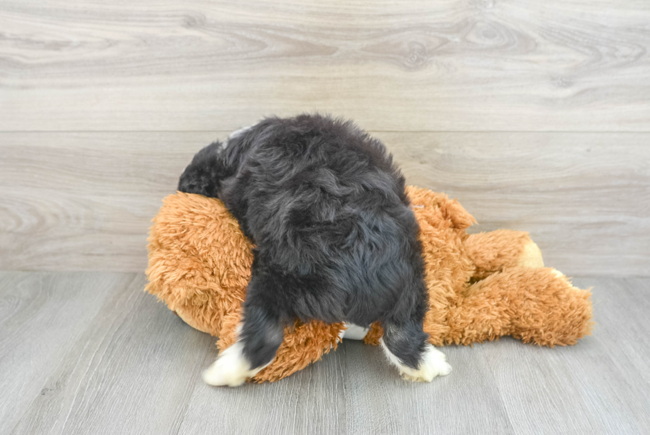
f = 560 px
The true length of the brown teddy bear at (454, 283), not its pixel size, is 0.472m.
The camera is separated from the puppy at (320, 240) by 0.494m.
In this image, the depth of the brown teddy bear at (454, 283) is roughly 0.622m.
